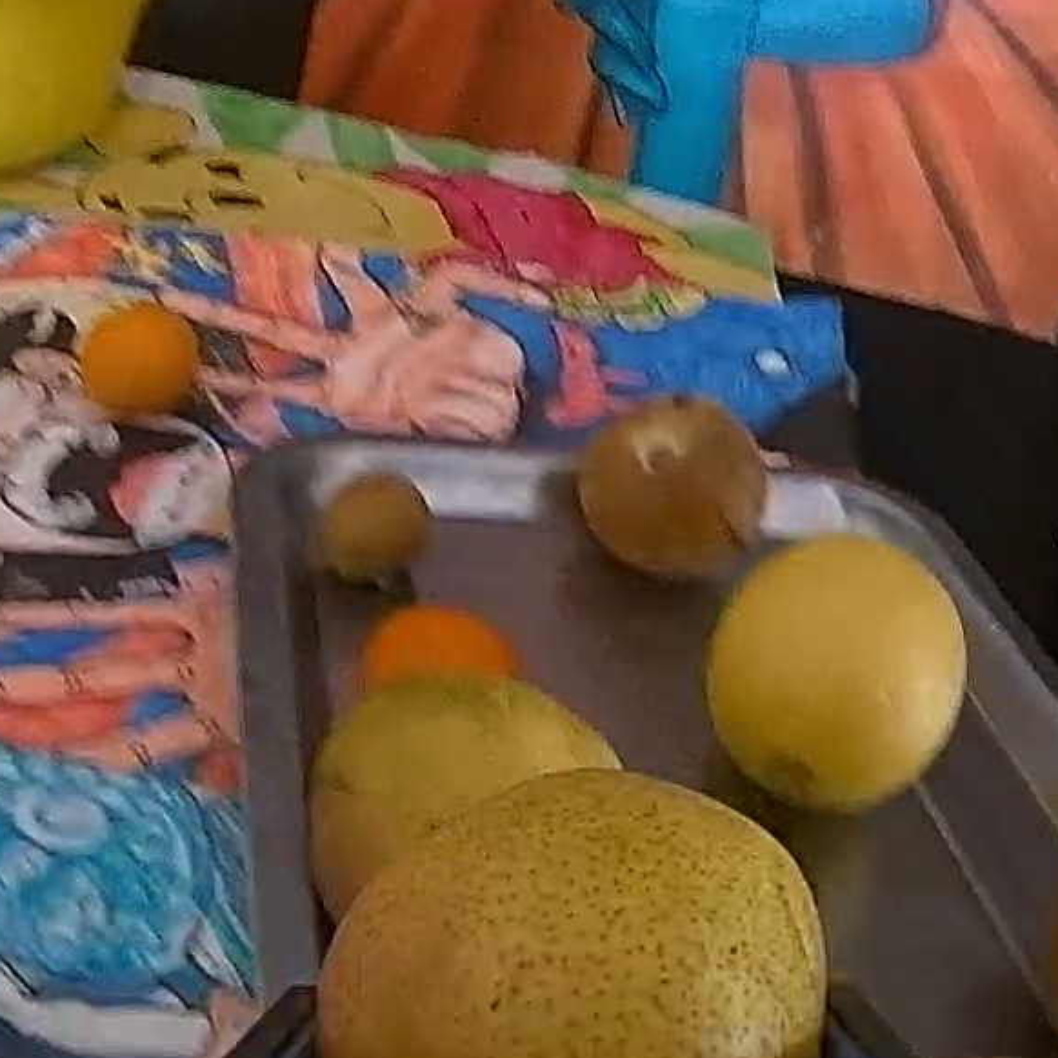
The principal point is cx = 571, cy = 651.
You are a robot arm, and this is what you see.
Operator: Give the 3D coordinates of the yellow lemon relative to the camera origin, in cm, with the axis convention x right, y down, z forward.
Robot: (5.3, -0.4, 26.2)
